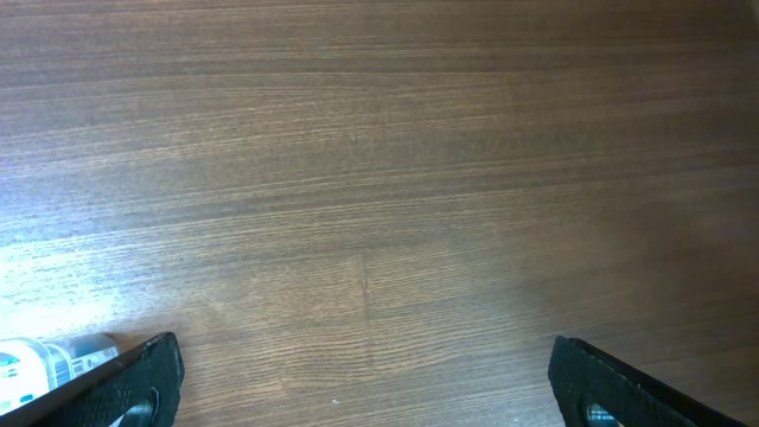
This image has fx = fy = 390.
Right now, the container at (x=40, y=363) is 24.7 cm from the gripper tips.
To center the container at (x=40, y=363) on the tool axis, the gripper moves 20.1 cm to the left and 10.6 cm down.
